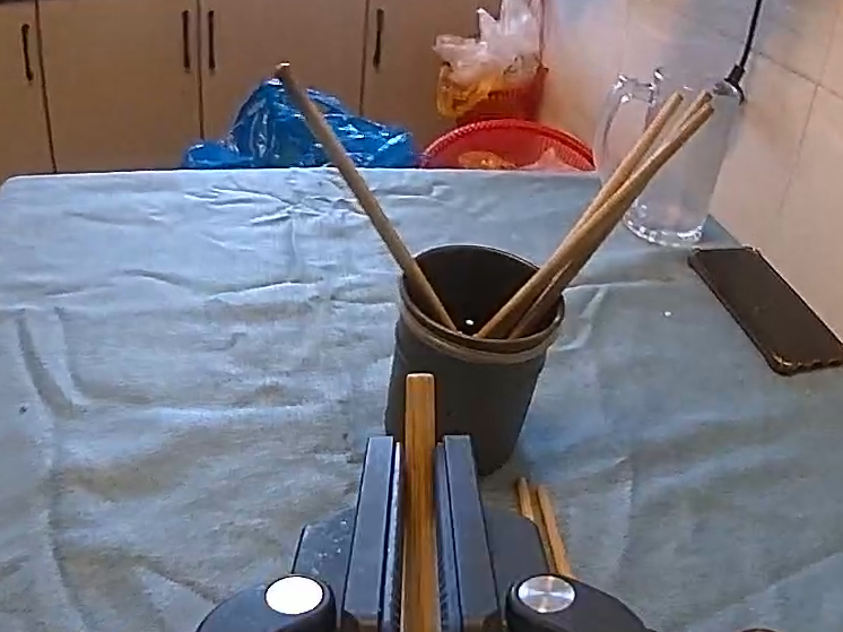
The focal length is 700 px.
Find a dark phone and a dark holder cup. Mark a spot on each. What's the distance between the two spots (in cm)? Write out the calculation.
Dark phone: at (793, 337), depth ≈ 49.9 cm
Dark holder cup: at (485, 383), depth ≈ 32.4 cm
Offset in the image plane ≈ 26.8 cm
Depth offset = 49.9 - 32.4 = 17.5 cm
Total distance = sqrt(offset in the image plane^2 + depth offset^2) = sqrt(26.8^2 + 17.5^2) = 32.0 cm
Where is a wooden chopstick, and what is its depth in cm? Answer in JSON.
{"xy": [416, 276], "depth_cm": 33.5}
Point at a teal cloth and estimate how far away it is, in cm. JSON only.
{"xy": [140, 379], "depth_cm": 40.0}
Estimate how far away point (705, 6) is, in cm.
83.8
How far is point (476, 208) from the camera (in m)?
0.636
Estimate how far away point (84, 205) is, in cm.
56.7
